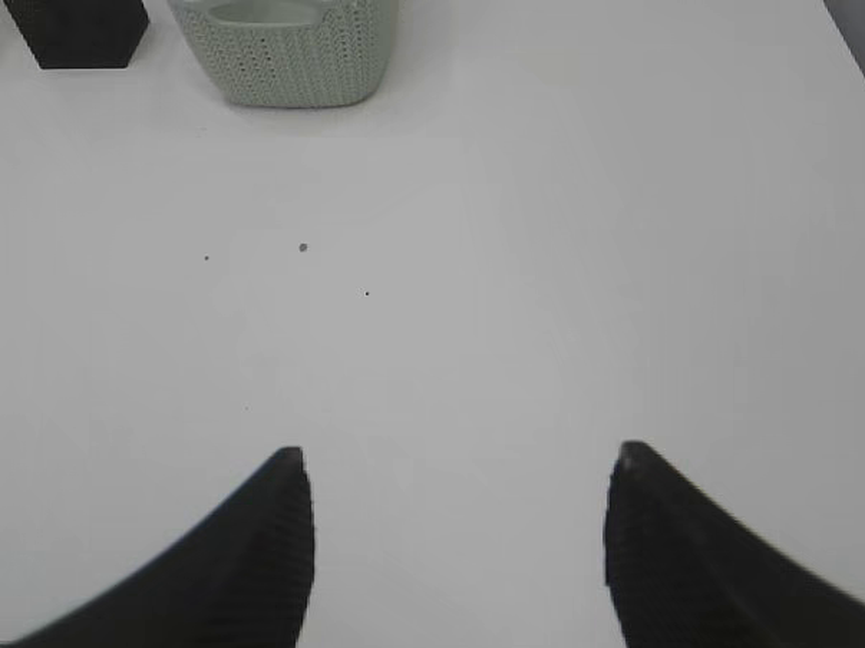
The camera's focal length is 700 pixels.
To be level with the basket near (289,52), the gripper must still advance 420 millimetres.
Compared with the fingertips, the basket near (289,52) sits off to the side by 106 millimetres to the left.
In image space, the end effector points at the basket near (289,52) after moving up.
